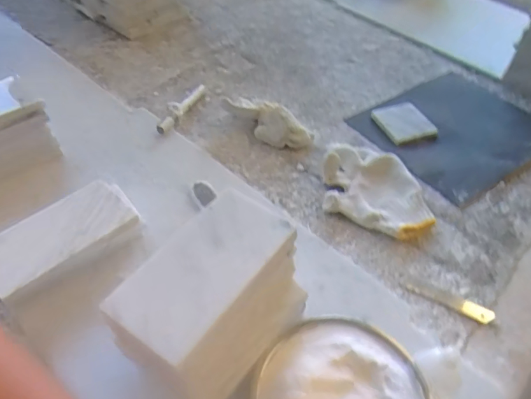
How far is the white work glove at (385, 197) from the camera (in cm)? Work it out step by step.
Edges: (322, 177), (433, 215)
Real size ≈ 15.7 cm
Size in the image = sqrt((433 - 322)^2 + (215 - 177)^2) = 117 px
Focal length ≈ 450 px
Depth = focal length * real size / size in the image = 450 * 15.7 / 117 = 60.4 cm
